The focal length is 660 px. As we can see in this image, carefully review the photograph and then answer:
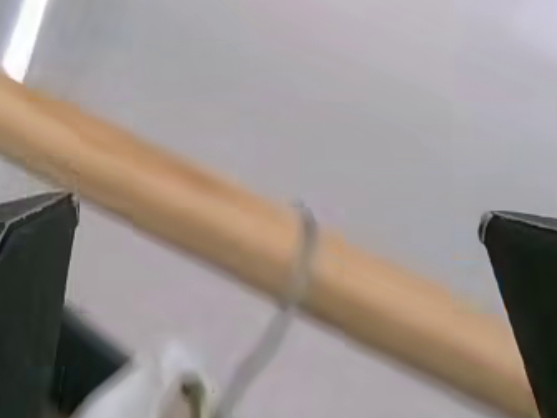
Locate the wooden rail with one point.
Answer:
(123, 189)

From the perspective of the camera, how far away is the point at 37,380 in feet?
0.267

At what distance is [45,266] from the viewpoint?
0.087 m

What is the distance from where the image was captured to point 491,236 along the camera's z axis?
110mm

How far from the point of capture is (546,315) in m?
0.092

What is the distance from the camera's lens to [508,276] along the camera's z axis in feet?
0.341
